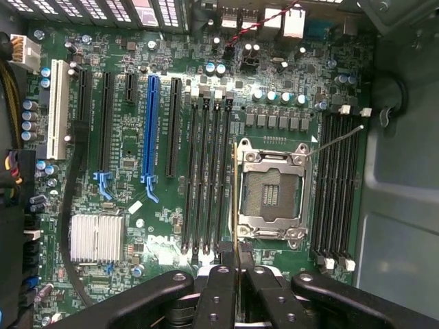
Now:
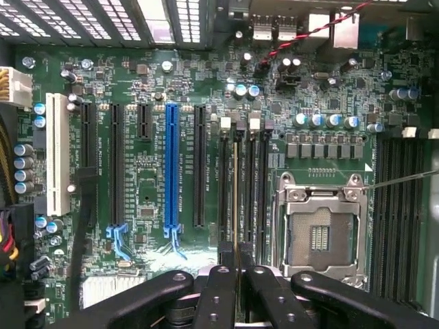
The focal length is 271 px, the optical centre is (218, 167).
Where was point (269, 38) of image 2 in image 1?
[235, 26]
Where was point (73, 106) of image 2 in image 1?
[73, 72]
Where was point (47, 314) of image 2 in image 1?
[41, 243]
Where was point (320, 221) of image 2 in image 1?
[271, 180]
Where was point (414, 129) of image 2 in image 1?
[349, 106]
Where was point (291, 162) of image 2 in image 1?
[250, 130]
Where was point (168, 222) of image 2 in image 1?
[144, 171]
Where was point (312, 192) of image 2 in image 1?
[266, 155]
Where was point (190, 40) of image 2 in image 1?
[170, 24]
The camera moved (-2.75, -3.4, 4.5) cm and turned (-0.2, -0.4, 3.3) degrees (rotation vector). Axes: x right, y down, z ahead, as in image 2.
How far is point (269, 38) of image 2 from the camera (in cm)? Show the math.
Same point in image 1: (235, 26)
Lens distortion: small
Without the rotation = (235, 26) rotated by (0.2, 0.4, -3.3) degrees = (229, 24)
Shift in x = 229 - 269 = -40 px
Pixels from centre = 229 - 218 = 11 px
Depth = (focal length · move right - pixels from centre · move ahead) / shift = (271 · (-2.75) - 11 · 4.5) / (-40) = (-745.25 - 49.5) / (-40) = -794.75 / (-40) = 19.9 cm
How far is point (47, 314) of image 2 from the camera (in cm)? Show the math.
Same point in image 1: (41, 243)
Lens distortion: small
Without the rotation = (41, 243) rotated by (0.2, 0.4, -3.3) degrees = (48, 252)
Shift in y = 252 - 314 = -62 px
Pixels from centre = 252 - 167 = 85 px
Depth = (focal length · move down - pixels from centre · move ahead) / shift = (271 · (-3.4) - 85 · 4.5) / (-62) = (-921.4 - 382.5) / (-62) = -1303.9 / (-62) = 21.0 cm
